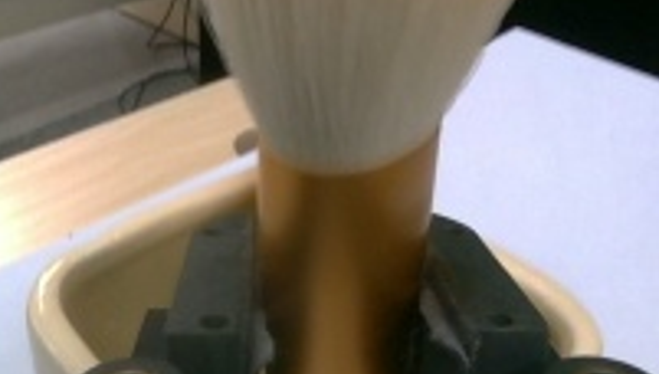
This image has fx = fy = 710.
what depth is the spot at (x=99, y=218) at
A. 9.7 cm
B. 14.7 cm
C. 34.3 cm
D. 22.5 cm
C. 34.3 cm
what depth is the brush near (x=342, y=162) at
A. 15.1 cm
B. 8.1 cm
B. 8.1 cm
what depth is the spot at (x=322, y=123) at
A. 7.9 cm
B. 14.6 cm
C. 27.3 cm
A. 7.9 cm
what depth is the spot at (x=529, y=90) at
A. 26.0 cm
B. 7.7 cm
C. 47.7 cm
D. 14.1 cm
C. 47.7 cm
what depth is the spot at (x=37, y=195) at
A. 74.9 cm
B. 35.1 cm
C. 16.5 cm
B. 35.1 cm
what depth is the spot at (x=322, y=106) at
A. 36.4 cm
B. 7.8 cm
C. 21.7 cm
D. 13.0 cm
B. 7.8 cm
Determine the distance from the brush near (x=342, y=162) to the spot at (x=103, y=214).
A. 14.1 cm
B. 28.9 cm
B. 28.9 cm
